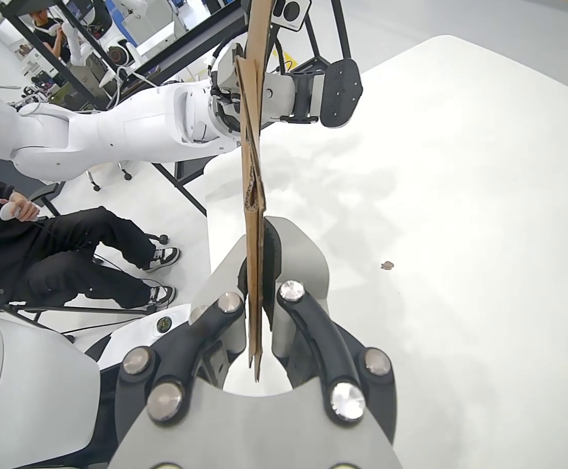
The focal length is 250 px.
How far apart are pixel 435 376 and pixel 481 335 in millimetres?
59

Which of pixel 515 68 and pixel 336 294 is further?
pixel 515 68

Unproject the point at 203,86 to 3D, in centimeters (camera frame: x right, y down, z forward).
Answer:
(-12.1, -21.8, 33.9)

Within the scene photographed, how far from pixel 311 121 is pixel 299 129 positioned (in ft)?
0.815

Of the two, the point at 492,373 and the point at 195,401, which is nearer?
the point at 195,401

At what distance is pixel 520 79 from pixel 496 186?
0.224 meters

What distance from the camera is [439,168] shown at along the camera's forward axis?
13.42 inches

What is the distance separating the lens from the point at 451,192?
1.047 ft

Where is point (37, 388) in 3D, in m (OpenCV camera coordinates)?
(-0.325, 0.207, 0.295)

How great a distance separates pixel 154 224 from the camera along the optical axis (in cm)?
135.8

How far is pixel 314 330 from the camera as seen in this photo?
0.244 ft

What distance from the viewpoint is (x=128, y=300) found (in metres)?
0.957

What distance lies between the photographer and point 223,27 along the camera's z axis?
0.656 m

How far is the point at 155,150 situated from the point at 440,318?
0.434 metres

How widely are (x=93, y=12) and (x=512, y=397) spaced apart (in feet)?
7.839

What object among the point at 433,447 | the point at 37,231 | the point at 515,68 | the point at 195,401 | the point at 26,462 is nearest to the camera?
the point at 195,401

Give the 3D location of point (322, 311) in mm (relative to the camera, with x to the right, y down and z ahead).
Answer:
(12, 24, 80)

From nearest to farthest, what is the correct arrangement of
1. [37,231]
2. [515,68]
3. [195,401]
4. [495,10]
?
[195,401] < [515,68] < [37,231] < [495,10]

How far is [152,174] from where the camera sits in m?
1.649

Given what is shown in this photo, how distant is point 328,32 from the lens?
5.672 feet

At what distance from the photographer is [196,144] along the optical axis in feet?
1.180

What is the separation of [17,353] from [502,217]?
62.1 cm

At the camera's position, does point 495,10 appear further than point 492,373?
Yes
